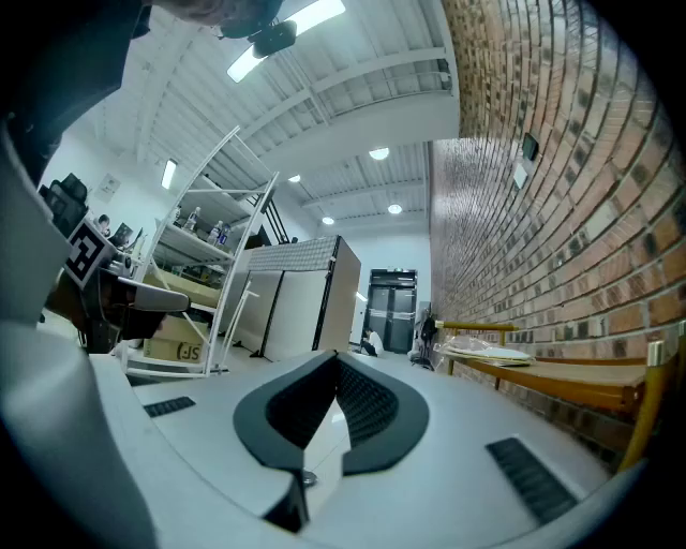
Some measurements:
Estimate how far from the lens the surface at (272, 263) is.
The distance between the camera and the surface at (272, 263) comes out to 2.59 m.
Next: the surface at (318, 187) or the surface at (372, 164), which is closer to the camera?
Looking at the surface at (318, 187) and the surface at (372, 164), what sits nearer the lens is the surface at (372, 164).
What's farther from the viewpoint: the surface at (251, 240) or the surface at (406, 277)?
Measured from the camera, the farther of the surface at (251, 240) and the surface at (406, 277) is the surface at (406, 277).
Going by depth from the camera, is the surface at (452, 147) the nearer one relative to the surface at (300, 178)?
Yes
Estimate, in the real 3D scene, the distance from the surface at (300, 178) to the surface at (251, 240).
The surface at (251, 240) lies at a distance from the surface at (300, 178) of about 3.50 m.
Estimate, in the real 3D scene, the distance from the surface at (272, 263) to the surface at (406, 277).
The estimated distance from the surface at (406, 277) to the surface at (272, 263) is 5.22 m.
